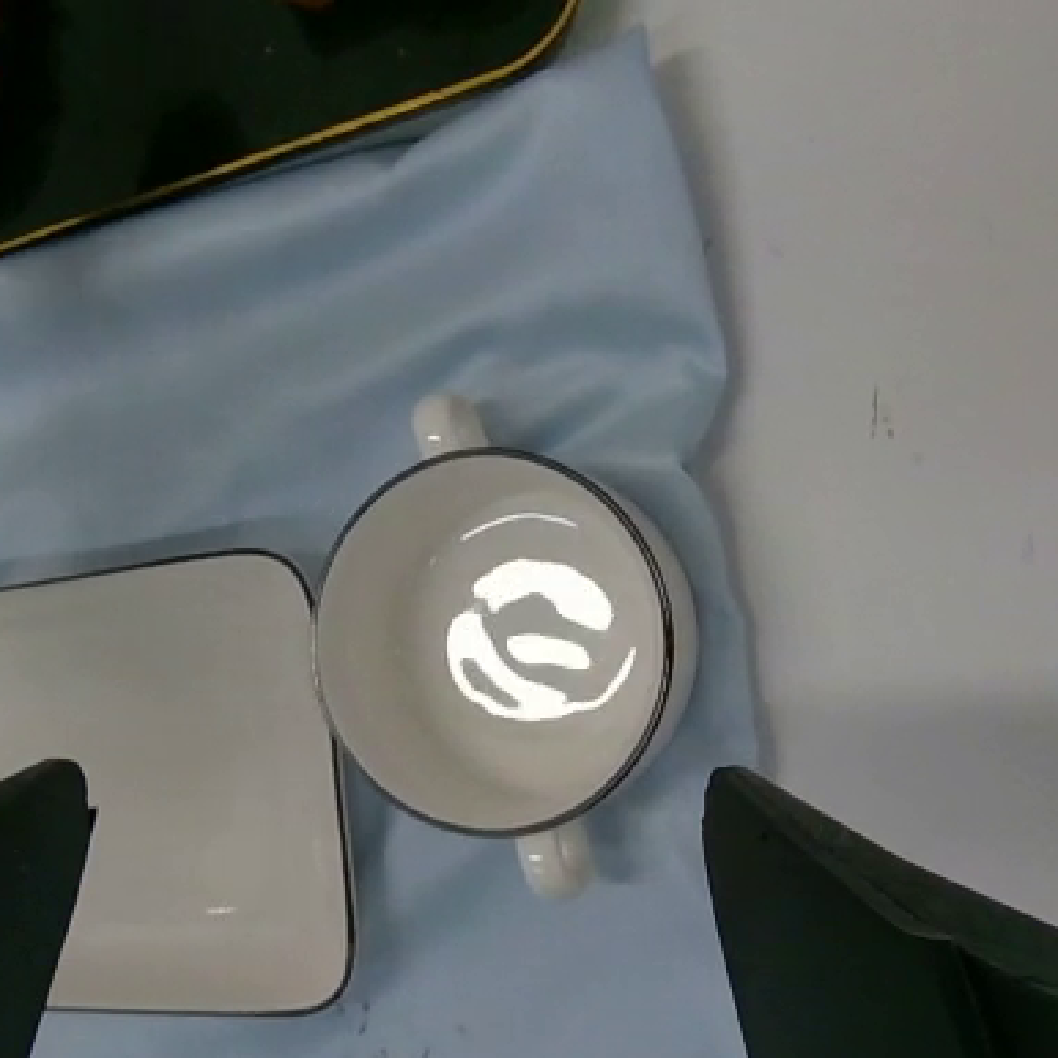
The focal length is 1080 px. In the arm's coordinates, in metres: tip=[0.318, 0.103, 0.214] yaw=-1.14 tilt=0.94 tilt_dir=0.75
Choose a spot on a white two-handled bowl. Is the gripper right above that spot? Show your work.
White two-handled bowl: pixel (508, 631)
Going straight down, the gripper lands at: (634, 725)
Error right in the image ≈ -0.047 m
Error up in the image ≈ 0.026 m
Image right, in the arm's axes = (cos(yaw), sin(yaw)) = (cos(-1.14), sin(-1.14)) = (0.418, -0.909)
Image up, in the arm's axes = (-sin(yaw), cos(yaw)) = (0.909, 0.418)
Move = error right × image right + error up × image up = -0.047 × (0.418, -0.909) + 0.026 × (0.909, 0.418) = (0.004, 0.054) m
New position = tip + move = (0.318, 0.103) + (0.004, 0.054) = (0.322, 0.157) m
Length of the move = √(0.004² + 0.054²) = 0.054 m
Lined up (within 0.02 m)? 0.054 ≥ 0.02, so no
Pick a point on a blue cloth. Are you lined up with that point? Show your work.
Blue cloth: pixel (185, 376)
Going straight down, the gripper lands at: (634, 725)
Error right in the image ≈ -0.168 m
Error up in the image ≈ 0.118 m
Image right, in the arm's axes = (cos(yaw), sin(yaw)) = (cos(-1.14), sin(-1.14)) = (0.418, -0.909)
Image up, in the arm's axes = (-sin(yaw), cos(yaw)) = (0.909, 0.418)
Move = error right × image right + error up × image up = -0.168 × (0.418, -0.909) + 0.118 × (0.909, 0.418) = (0.037, 0.202) m
New position = tip + move = (0.318, 0.103) + (0.037, 0.202) = (0.355, 0.305) m
Length of the move = √(0.037² + 0.202²) = 0.205 m
Lined up (within 0.02 m)? 0.205 ≥ 0.02, so no
